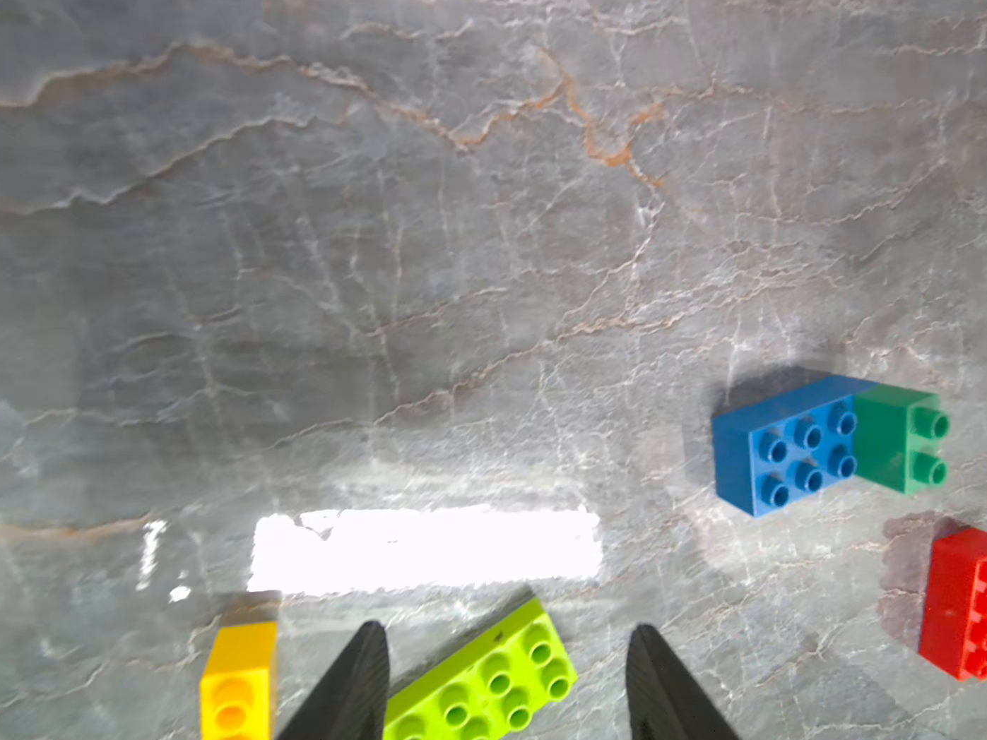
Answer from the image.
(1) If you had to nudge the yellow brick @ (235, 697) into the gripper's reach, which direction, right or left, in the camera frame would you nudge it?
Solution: Right.
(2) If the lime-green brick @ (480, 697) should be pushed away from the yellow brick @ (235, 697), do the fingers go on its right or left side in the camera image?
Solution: Left.
